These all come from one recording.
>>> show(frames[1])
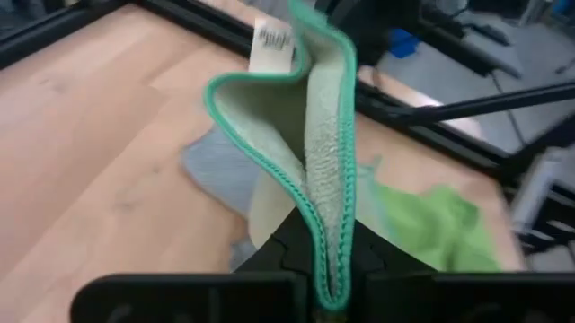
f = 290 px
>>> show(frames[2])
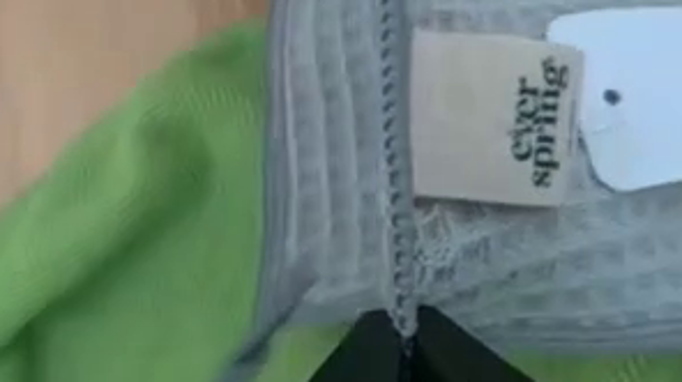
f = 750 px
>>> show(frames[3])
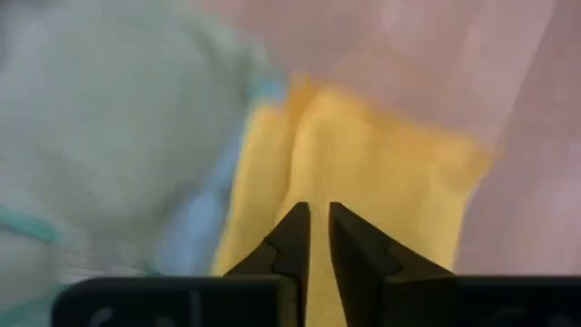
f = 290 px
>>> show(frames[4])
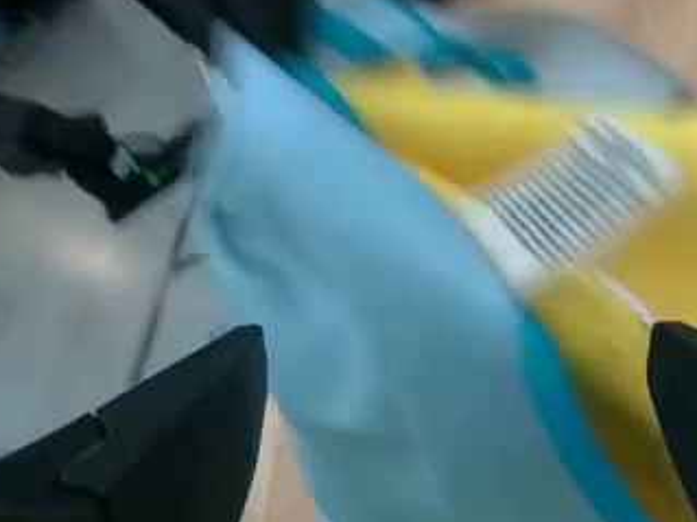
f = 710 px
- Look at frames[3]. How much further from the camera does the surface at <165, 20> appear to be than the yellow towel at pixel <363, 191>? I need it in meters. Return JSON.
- {"value_m": 0.030}
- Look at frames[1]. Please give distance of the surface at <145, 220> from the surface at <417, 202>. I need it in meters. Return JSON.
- {"value_m": 0.328}
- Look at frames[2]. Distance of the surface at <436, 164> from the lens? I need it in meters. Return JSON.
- {"value_m": 0.141}
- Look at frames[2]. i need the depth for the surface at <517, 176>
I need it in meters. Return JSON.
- {"value_m": 0.141}
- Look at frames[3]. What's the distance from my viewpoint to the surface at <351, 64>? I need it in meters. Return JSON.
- {"value_m": 0.186}
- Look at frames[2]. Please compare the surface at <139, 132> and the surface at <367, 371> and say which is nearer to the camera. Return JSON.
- {"value": "surface at <367, 371>"}
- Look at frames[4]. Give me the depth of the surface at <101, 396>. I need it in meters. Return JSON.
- {"value_m": 2.501}
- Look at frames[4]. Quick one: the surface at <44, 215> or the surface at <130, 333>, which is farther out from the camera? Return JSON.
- {"value": "surface at <44, 215>"}
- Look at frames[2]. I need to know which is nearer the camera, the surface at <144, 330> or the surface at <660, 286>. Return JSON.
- {"value": "surface at <660, 286>"}
